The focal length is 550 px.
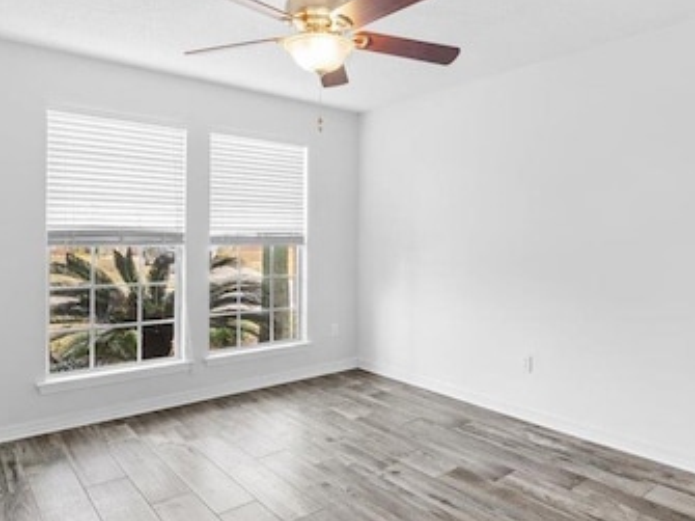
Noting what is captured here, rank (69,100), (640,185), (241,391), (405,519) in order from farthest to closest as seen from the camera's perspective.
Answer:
(241,391) > (69,100) > (640,185) > (405,519)

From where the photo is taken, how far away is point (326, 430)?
3909 mm

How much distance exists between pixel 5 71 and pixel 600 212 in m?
4.04

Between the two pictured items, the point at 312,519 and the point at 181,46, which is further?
the point at 181,46

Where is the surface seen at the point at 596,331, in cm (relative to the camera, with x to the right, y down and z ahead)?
(167, 47, 356)

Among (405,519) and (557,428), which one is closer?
(405,519)

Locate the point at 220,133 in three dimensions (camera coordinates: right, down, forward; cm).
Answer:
(-105, -109, 473)

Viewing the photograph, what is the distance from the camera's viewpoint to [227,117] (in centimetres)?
472

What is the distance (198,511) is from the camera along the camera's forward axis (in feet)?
9.35

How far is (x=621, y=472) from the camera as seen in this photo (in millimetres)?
3117

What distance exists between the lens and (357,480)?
10.3ft

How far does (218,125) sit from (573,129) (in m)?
2.84

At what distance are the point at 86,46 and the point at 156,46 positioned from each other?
0.49 meters

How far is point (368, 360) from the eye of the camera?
559 centimetres

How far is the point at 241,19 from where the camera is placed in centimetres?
319

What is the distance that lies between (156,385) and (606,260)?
3452 mm

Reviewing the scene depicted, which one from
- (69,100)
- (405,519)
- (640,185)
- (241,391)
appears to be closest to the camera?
(405,519)

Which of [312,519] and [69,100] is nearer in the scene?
[312,519]

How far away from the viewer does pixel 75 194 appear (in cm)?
409

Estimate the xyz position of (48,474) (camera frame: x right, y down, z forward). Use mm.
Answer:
(-1673, 1202, 3327)

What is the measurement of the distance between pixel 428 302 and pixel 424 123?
160 cm

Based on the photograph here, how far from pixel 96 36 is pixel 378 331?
3.41 meters

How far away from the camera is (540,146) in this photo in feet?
12.7
